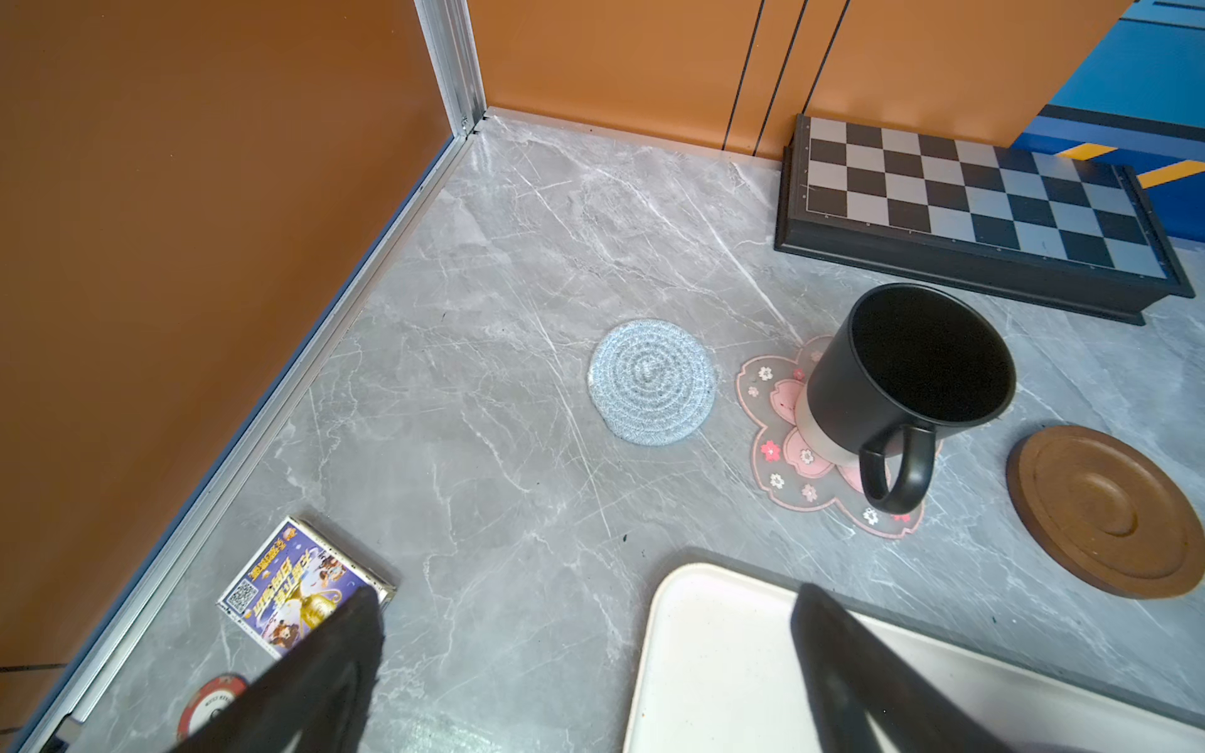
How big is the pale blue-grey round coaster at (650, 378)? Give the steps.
Real size ~ 10.5 cm
Opposite edges: (618, 326), (686, 435)
Size in the image = sqrt((686 - 618)**2 + (435 - 326)**2) = 128 px
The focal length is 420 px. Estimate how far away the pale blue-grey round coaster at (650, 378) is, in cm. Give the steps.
Distance = focal length * real size / size in the image = 420 * 10.5 / 128 = 34.5 cm
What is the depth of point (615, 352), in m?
0.360
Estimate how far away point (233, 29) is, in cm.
30.8
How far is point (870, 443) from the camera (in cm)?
26.6
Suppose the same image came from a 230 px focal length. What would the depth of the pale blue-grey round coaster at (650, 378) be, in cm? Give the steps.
Distance = focal length * real size / size in the image = 230 * 10.5 / 128 = 18.9 cm
